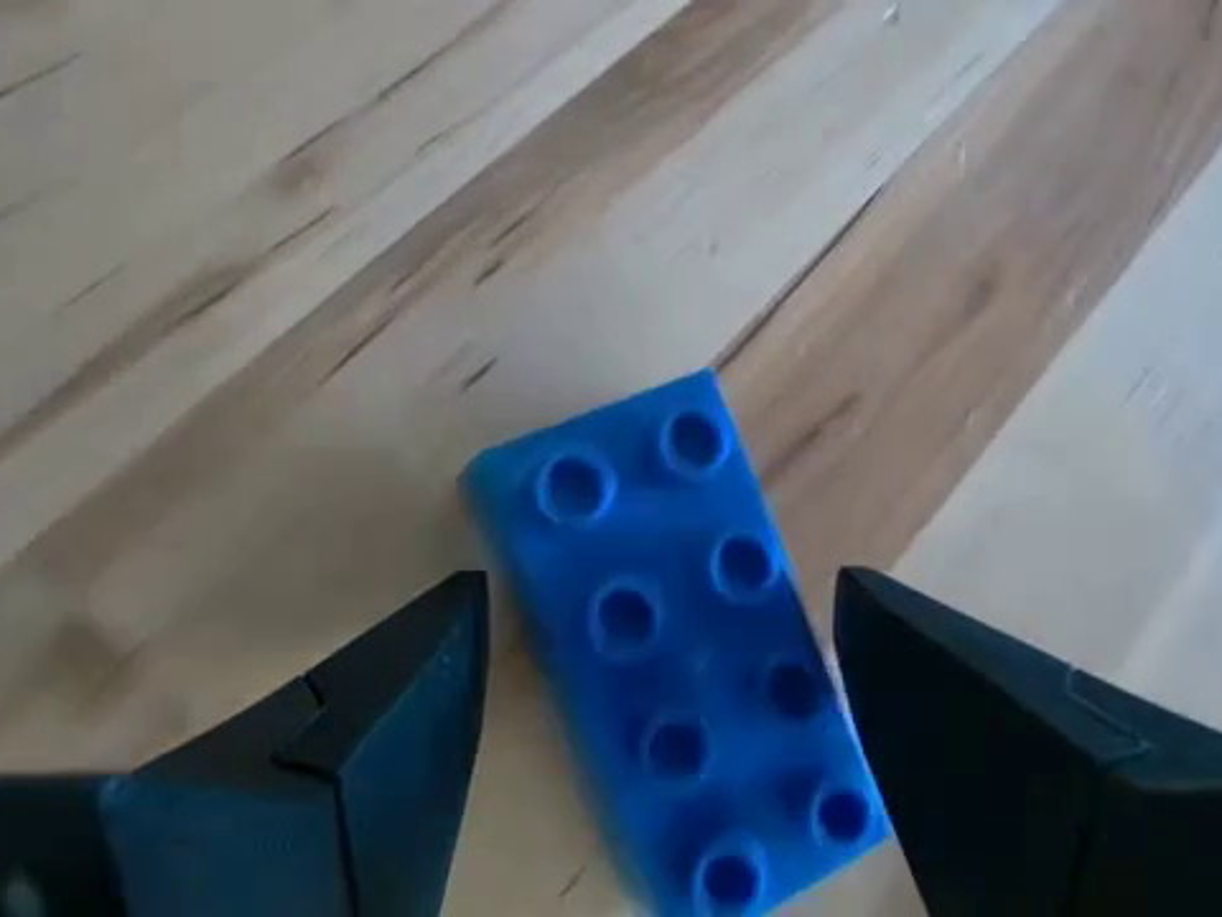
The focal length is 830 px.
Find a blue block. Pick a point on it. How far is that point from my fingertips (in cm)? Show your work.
Where the fingertips would meet: pixel (673, 602), depth: about 10.9 cm
Blue block: pixel (619, 505), depth: about 10.2 cm
Forward = object depth - fingertip depth = 10.2 - 10.9 = -0.7 cm
Right of the fingertips: about -0.7 cm
Down from the fingertips: about -1.3 cm
Distance = sqrt(forward^2 + right^2 + down^2) = sqrt((-0.7)^2 + (-0.7)^2 + (-1.3)^2) = 1.6 cm
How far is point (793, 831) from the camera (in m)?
0.102
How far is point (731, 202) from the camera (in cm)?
13.7
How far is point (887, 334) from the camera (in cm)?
14.2
